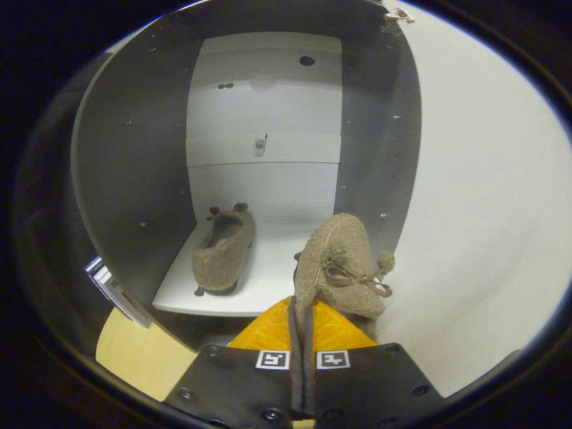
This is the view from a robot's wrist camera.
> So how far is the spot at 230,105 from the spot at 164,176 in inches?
8.7 in
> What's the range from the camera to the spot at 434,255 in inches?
5.7 in
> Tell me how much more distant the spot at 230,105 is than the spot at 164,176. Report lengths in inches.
2.5 in
